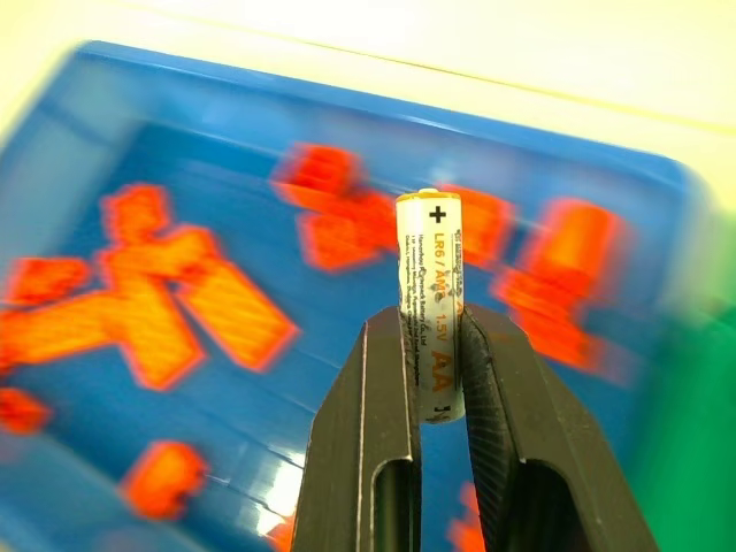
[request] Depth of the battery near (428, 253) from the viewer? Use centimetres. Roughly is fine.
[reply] Estimated at 9 centimetres.
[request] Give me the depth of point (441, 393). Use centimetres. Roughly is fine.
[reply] Estimated at 9 centimetres.
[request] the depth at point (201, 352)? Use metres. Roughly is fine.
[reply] Looks like 0.24 metres.
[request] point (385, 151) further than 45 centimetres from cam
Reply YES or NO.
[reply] NO
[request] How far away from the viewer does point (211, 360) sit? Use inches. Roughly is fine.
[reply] 9 inches from the camera.
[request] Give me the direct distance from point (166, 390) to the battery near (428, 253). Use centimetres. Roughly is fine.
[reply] roughly 20 centimetres
